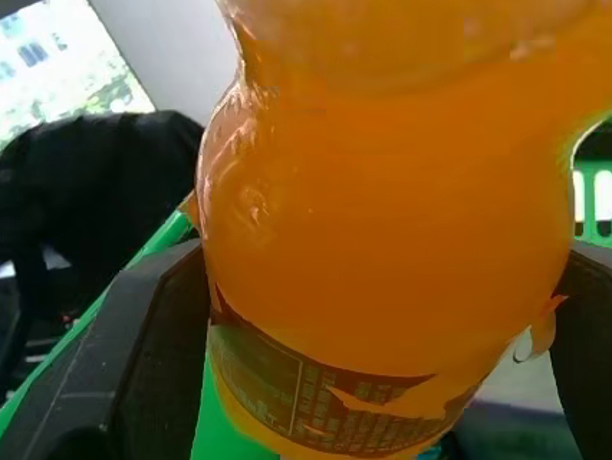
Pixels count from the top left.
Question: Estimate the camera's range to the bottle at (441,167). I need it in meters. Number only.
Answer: 0.066

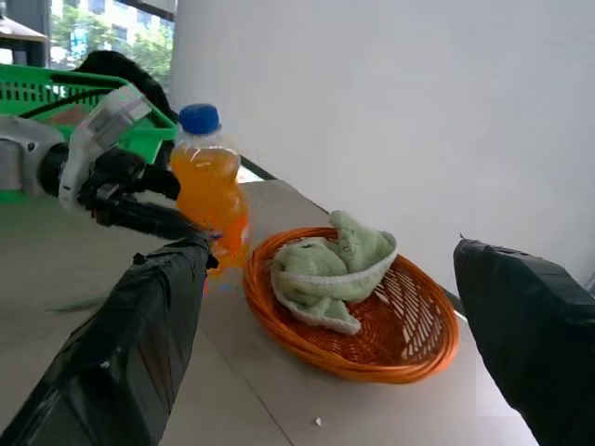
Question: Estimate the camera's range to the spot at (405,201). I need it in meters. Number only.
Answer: 0.775

